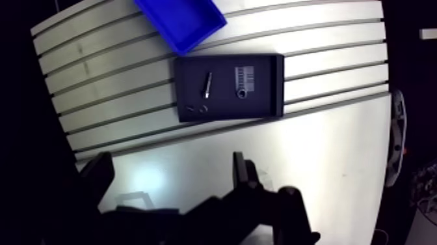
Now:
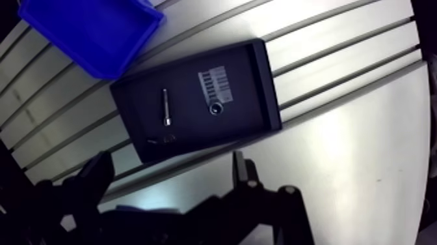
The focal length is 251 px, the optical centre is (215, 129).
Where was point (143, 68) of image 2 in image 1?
[197, 54]
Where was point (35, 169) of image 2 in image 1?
[72, 115]
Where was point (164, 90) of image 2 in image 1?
[210, 73]
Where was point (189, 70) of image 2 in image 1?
[229, 64]
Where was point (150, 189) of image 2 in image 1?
[175, 147]
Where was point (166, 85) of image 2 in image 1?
[211, 69]
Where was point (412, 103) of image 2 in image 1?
[376, 121]
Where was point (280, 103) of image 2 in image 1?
[285, 100]
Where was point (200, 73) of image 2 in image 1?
[237, 67]
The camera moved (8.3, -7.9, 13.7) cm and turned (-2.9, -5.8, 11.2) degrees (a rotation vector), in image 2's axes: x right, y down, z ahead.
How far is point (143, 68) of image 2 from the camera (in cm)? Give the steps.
Match in image 1: (197, 54)
Lens distortion: too large to triangulate
Depth ≈ 33.0 cm
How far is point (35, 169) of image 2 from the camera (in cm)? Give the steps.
Match in image 1: (72, 115)
Lens distortion: too large to triangulate
Depth ≈ 40.6 cm
